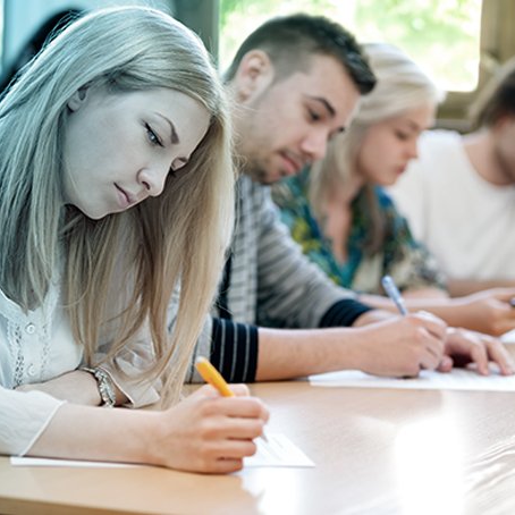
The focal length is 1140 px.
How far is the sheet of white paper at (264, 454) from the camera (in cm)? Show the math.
Edge pixels: (10, 458), (309, 456)
Real size ≈ 31.1 cm
Size in pixels = √((309 − 10)² + (458 − 456)²) = 299 px
Distance = focal length × real size / size in pixels = 1140 × 31.1 / 299 = 118.6 cm
